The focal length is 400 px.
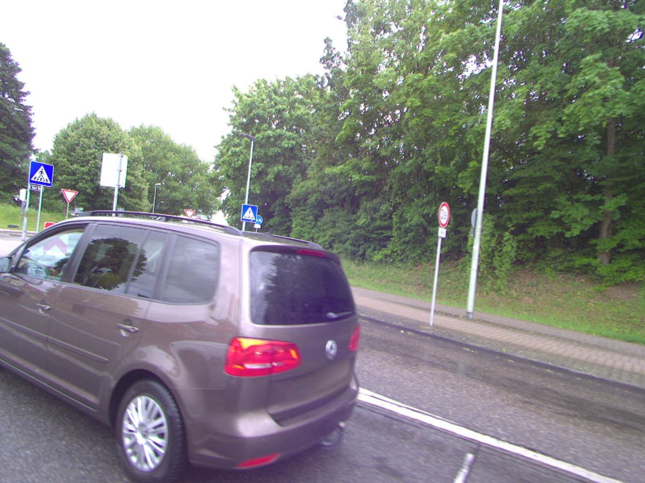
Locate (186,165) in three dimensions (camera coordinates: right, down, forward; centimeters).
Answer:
(-2587, -1385, 7502)

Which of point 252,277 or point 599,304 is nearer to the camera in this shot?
point 252,277

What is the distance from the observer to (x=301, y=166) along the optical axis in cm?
2796

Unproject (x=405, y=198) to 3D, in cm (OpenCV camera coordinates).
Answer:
(402, -202, 1945)

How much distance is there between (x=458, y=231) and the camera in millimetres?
19242

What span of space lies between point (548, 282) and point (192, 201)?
6439 centimetres

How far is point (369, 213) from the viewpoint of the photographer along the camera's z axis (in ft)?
67.5

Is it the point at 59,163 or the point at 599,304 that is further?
the point at 59,163

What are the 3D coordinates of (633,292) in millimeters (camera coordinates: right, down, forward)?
(10686, 1679, 13986)

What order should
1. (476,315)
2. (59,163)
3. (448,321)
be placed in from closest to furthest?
(448,321) → (476,315) → (59,163)

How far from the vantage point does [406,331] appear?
944cm

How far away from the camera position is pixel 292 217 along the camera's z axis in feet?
94.8

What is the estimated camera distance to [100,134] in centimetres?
4947

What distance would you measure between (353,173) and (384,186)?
6.24 ft

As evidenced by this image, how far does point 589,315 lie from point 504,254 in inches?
139

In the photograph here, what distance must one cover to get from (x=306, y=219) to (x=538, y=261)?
14.0 metres

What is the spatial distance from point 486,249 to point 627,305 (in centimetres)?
472

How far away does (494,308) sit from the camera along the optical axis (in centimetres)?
1499

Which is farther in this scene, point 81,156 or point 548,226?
point 81,156

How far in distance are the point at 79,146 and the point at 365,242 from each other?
4848cm

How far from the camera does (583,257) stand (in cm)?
1532

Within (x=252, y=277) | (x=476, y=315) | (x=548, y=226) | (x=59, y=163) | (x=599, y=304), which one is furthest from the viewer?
(x=59, y=163)

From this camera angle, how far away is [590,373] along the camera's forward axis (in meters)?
7.18
